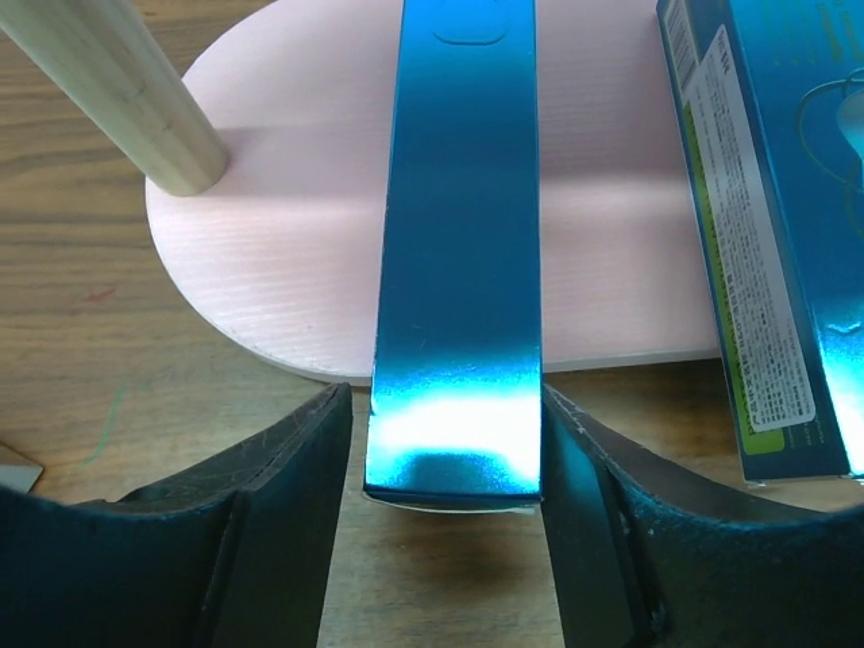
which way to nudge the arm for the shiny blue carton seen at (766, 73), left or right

right

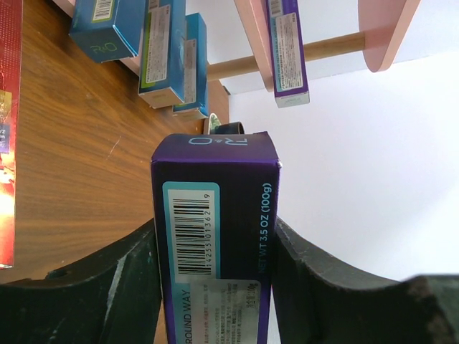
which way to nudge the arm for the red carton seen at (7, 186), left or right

left

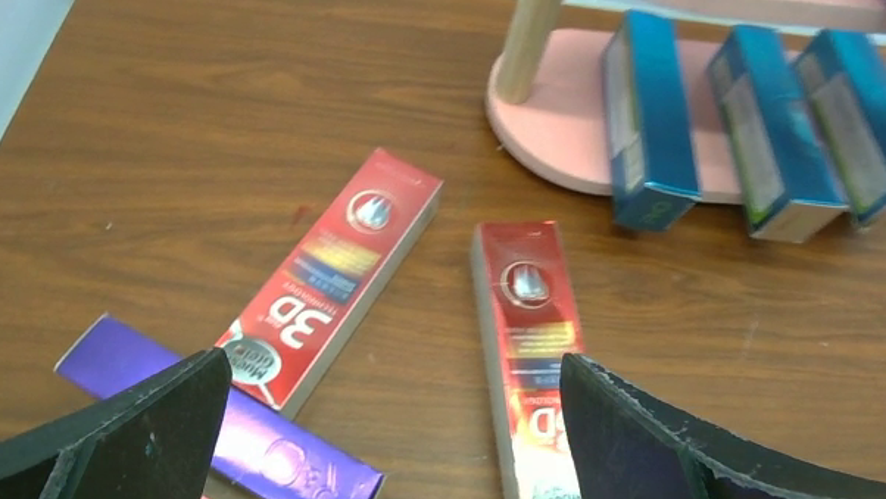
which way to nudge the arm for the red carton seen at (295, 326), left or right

left

